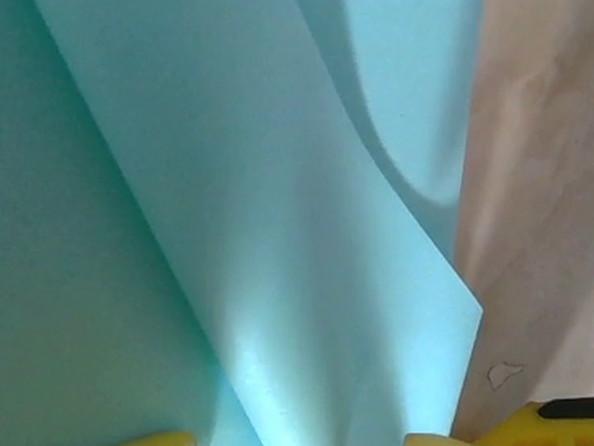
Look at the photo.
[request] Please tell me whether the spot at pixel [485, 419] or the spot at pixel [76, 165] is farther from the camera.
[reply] the spot at pixel [485, 419]
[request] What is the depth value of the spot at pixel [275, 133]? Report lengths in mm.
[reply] 82 mm
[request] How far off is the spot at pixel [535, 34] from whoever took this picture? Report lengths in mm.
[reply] 130 mm
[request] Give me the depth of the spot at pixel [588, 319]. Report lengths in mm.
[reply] 183 mm
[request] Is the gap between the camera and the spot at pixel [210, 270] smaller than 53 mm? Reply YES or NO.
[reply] NO
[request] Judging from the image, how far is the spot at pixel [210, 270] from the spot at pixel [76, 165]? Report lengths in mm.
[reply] 21 mm
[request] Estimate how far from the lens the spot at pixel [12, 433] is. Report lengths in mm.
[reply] 74 mm
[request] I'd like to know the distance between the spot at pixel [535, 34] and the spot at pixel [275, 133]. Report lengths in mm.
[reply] 76 mm
